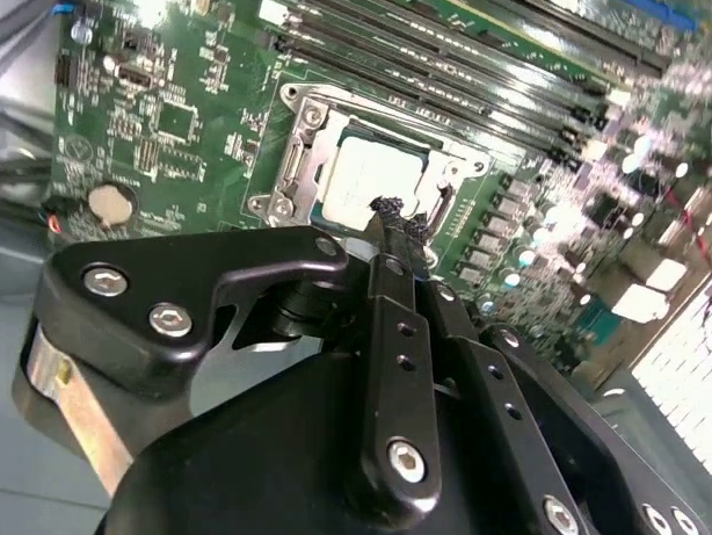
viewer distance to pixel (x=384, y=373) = 7.7 centimetres
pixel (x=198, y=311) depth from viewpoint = 7.5 centimetres
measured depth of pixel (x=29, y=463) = 15.1 centimetres
